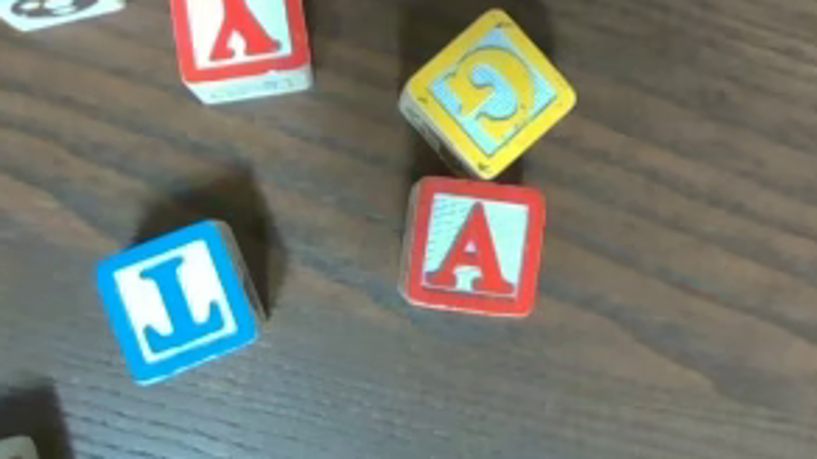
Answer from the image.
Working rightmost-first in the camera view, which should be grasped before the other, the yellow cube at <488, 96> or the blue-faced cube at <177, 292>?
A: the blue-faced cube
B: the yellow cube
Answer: B: the yellow cube
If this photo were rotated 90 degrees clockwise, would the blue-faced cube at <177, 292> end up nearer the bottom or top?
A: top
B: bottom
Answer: A: top
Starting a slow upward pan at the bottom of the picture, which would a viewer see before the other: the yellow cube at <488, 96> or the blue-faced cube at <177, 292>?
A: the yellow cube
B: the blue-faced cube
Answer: B: the blue-faced cube
